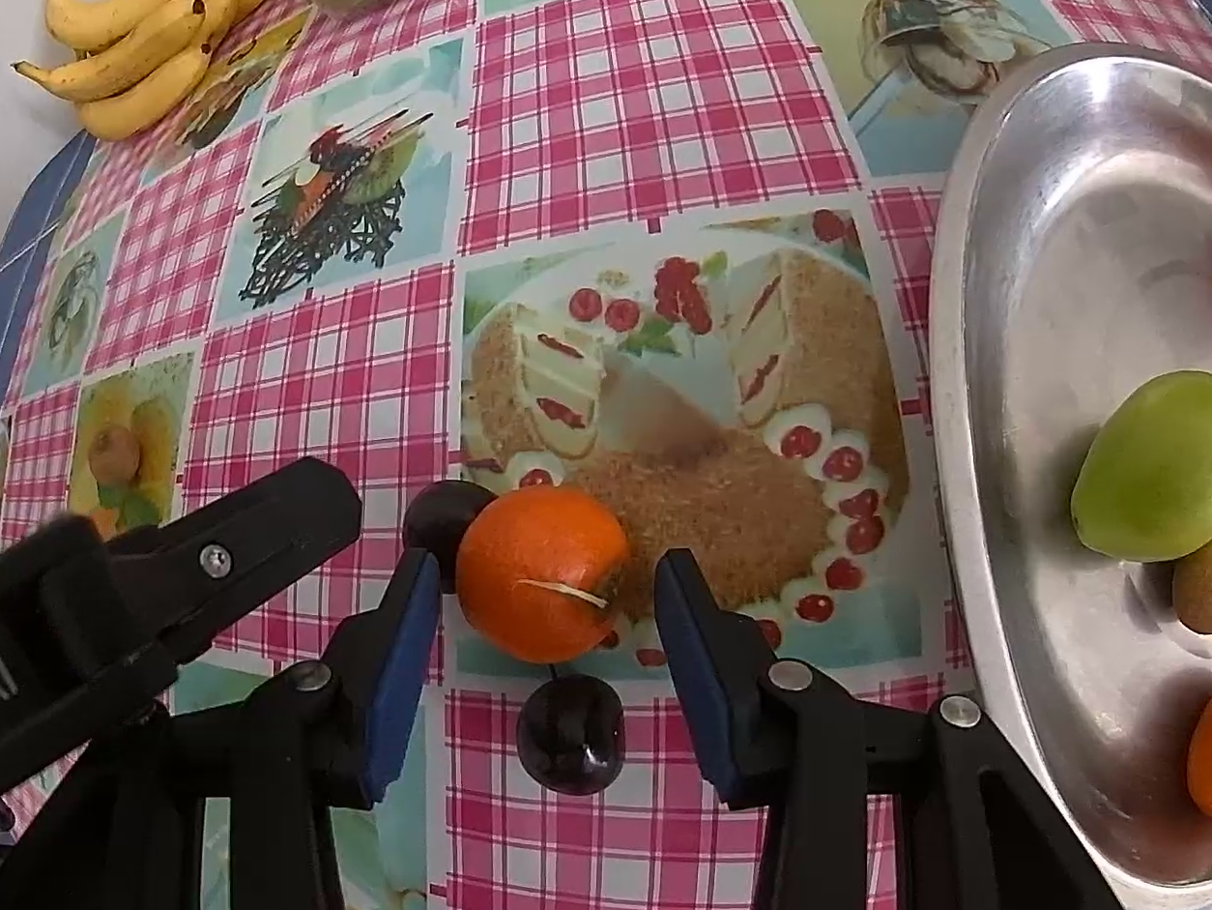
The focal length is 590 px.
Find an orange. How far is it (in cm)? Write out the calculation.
Location: (541, 548)
Edge pixels: (520, 659), (556, 486)
Size in pixels = √((556 − 520)² + (659 − 486)²) = 177 px
Actual size ≈ 3.7 cm
Depth = focal length × actual size / size in pixels = 590 × 3.7 / 177 = 12.3 cm
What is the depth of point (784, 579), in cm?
12.3
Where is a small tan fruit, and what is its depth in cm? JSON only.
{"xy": [117, 448], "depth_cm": 20.5}
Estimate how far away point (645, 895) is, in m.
0.11
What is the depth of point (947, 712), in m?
0.06
